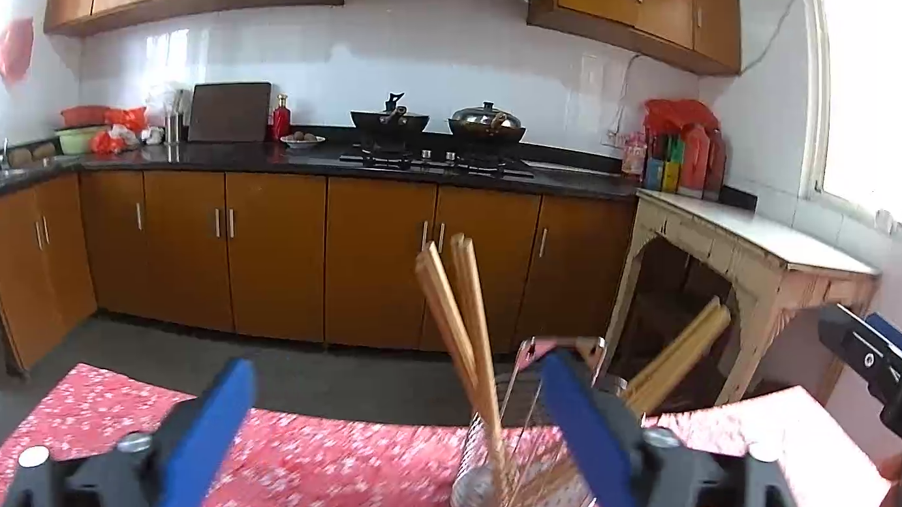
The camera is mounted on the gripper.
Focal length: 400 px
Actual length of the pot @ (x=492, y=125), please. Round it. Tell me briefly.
It comes to about 1 foot.

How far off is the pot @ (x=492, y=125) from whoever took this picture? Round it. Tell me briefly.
That's 5 feet.

